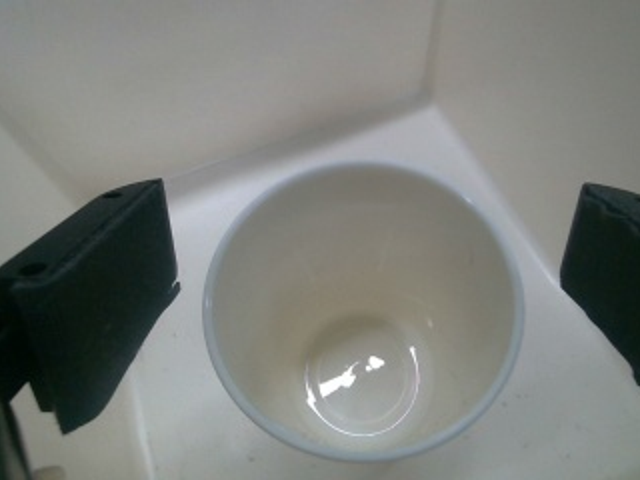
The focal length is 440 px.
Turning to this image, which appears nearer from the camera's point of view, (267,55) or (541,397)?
(541,397)

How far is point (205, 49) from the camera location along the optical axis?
0.672 feet

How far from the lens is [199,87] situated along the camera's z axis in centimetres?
21.9

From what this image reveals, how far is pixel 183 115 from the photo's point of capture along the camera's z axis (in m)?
0.228

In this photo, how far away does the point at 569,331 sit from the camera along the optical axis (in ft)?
0.614

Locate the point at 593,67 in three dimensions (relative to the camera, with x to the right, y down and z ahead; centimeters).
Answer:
(9.5, -6.0, 14.6)

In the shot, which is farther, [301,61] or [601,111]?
[301,61]

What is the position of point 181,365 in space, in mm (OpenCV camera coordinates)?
(-62, 56, 197)

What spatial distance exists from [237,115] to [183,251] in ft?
0.257

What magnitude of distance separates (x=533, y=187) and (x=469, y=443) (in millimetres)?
117

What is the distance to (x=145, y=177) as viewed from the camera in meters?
0.249

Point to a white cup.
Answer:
(363, 309)

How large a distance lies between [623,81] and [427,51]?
0.128m

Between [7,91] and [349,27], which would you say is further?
[349,27]

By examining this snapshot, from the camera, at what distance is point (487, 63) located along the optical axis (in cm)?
20.0

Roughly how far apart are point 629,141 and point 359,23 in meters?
0.137

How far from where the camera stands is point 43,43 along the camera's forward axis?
183 mm

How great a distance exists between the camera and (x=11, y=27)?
0.573 ft
